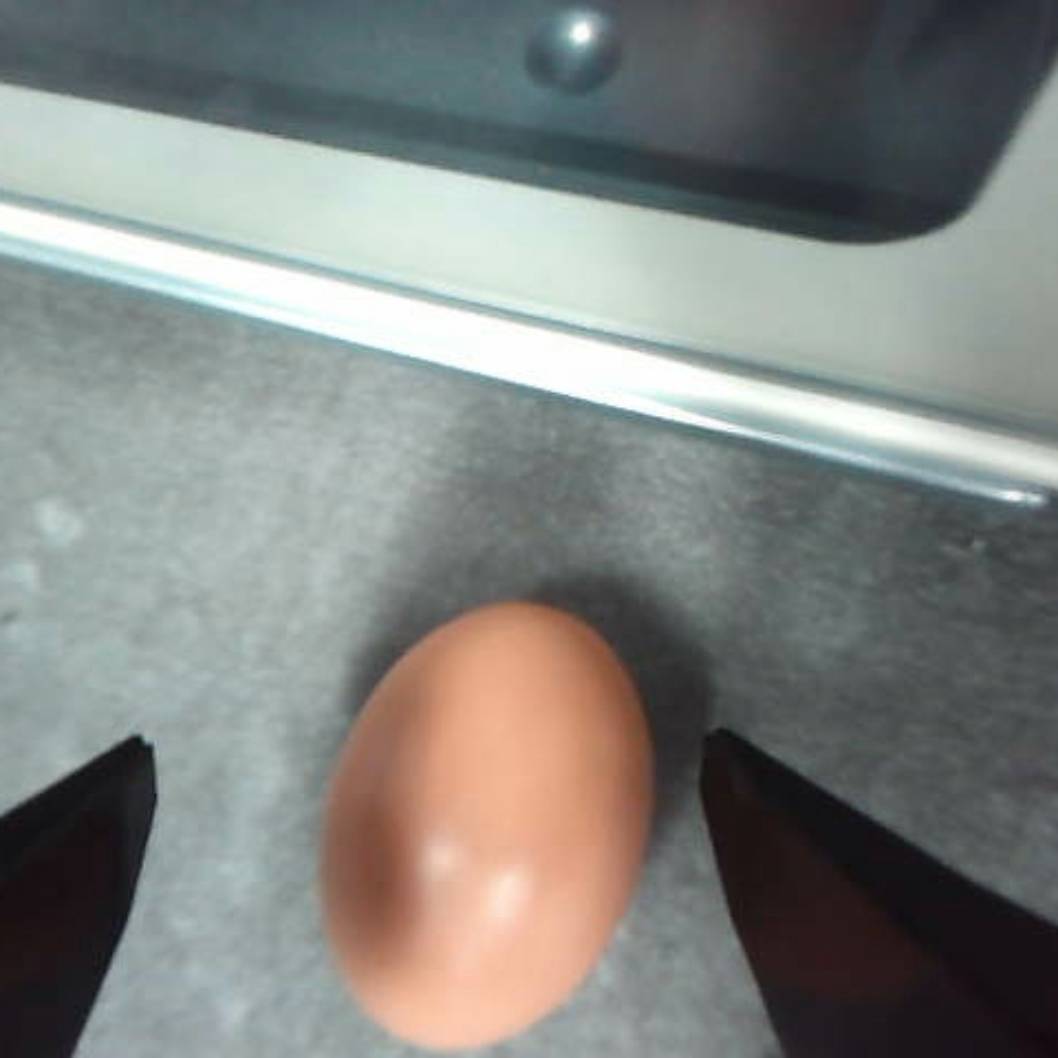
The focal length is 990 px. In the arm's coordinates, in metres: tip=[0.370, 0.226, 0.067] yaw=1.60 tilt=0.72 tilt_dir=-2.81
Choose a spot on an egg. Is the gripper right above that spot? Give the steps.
Egg: pixel (488, 823)
Going straight down, the gripper lands at: (445, 768)
Offset right in the picture ≈ 0.005 m
Offset up in the picture ≈ -0.006 m
Picture right, in the arm's axes = (cos(yaw), sin(yaw)) = (cos(1.60), sin(1.60)) = (-0.029, 1.000)
Picture up, in the arm's axes = (-sin(yaw), cos(yaw)) = (-1.000, -0.029)
Move = offset right × picture right + offset up × picture up = 0.005 × (-0.029, 1.000) + (-0.006) × (-1.000, -0.029) = (0.006, 0.005) m
Goal = tip + move = (0.370, 0.226) + (0.006, 0.005) = (0.376, 0.231) m
Length of the move = √(0.006² + 0.005²) = 0.008 m
Lined up (within 0.02 m)? 0.008 < 0.02, so yes
